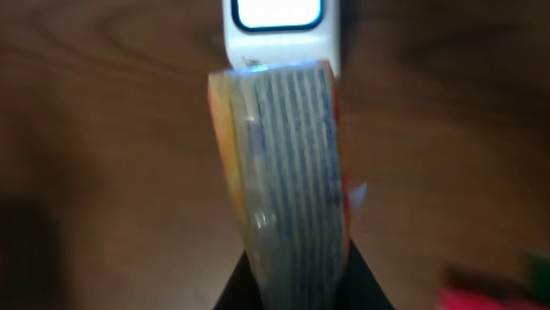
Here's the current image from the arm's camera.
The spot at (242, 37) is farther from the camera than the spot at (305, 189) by 8.9 inches.
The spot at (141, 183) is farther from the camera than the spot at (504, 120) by 2.2 inches.
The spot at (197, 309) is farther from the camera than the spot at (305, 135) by 10.8 inches.
